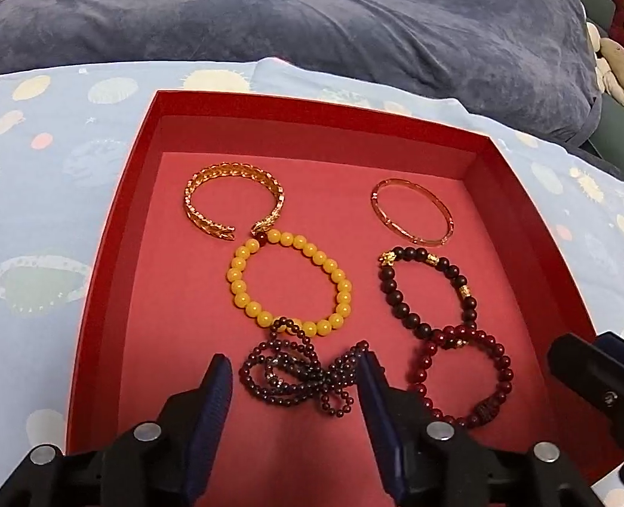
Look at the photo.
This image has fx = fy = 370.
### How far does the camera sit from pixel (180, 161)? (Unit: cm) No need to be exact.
about 23 cm

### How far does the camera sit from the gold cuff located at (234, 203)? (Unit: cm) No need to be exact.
about 21 cm

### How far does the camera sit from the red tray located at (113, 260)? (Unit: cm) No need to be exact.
about 14 cm

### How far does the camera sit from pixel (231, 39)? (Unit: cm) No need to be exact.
about 63 cm

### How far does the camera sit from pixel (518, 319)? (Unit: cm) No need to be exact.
about 21 cm

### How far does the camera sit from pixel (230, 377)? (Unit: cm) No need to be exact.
about 12 cm

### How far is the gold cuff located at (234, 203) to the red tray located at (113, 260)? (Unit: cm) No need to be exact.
about 9 cm

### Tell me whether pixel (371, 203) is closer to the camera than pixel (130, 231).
no

